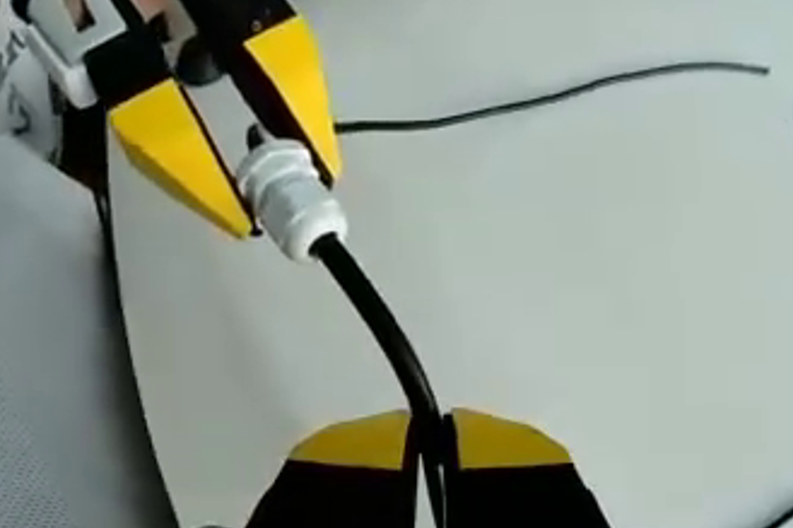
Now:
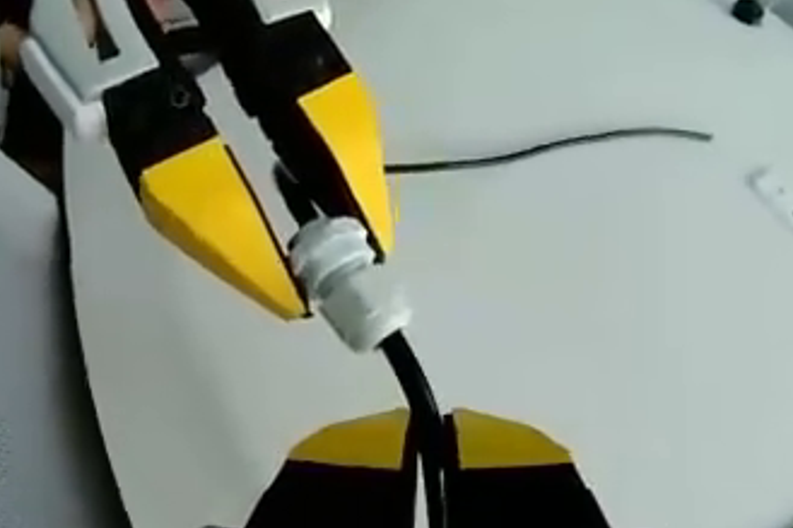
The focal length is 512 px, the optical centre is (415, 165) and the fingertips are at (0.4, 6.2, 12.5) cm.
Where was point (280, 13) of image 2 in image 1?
out of view
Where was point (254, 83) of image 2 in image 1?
[217, 40]
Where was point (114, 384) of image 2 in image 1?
[161, 379]
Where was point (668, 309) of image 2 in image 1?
[716, 248]
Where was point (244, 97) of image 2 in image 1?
[217, 58]
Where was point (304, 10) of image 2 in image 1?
out of view
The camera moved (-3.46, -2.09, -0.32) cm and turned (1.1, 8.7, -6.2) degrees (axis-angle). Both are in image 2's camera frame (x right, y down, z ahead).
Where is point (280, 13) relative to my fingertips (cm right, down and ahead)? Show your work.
In image 1: out of view, so can't triangulate
Estimated depth ≈ 13.2 cm
Right of the camera ≈ -3.7 cm
Down from the camera ≈ -4.2 cm
From the fingertips = (right, down, depth) − fingertips = (-3.7, -4.2, 13.2) − (0.4, 6.2, 12.5) = (-4.1, -10.4, 0.7) cm
Would the fingertips close on that exact spot? no
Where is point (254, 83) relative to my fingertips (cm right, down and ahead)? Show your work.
In image 1: (217, 40)
Lens distortion: too large to triangulate
Estimated depth ≈ 13.4 cm
Right of the camera ≈ -4.4 cm
Down from the camera ≈ -2.3 cm
From the fingertips = (right, down, depth) − fingertips = (-4.4, -2.3, 13.4) − (0.4, 6.2, 12.5) = (-4.8, -8.5, 0.9) cm
Would the fingertips close on that exact spot? no
